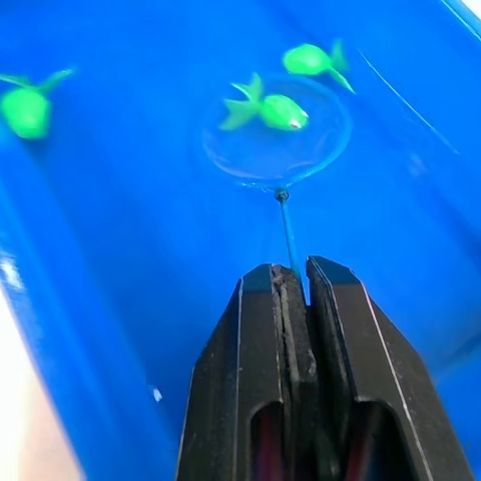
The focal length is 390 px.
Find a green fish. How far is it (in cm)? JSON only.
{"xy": [278, 110], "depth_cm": 18.2}
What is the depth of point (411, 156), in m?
0.19
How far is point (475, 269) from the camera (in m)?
0.18
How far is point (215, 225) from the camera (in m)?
0.17
